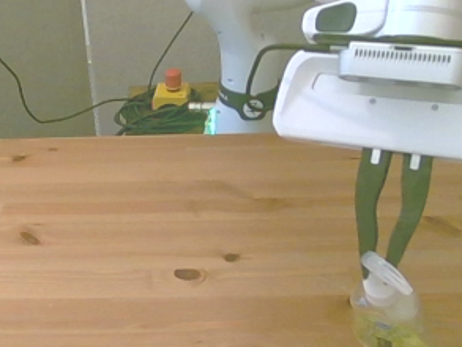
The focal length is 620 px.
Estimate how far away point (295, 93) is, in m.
0.503
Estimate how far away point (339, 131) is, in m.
0.484
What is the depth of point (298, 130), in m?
0.501
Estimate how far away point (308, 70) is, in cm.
49.9
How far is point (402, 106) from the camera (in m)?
0.464
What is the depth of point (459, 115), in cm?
44.5
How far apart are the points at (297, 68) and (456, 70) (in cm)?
11.6
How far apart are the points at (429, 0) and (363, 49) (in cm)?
5.7
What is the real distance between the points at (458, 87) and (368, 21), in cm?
8.1
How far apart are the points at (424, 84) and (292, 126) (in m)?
0.103
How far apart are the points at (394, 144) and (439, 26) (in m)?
0.089
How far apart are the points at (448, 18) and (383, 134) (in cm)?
9.3
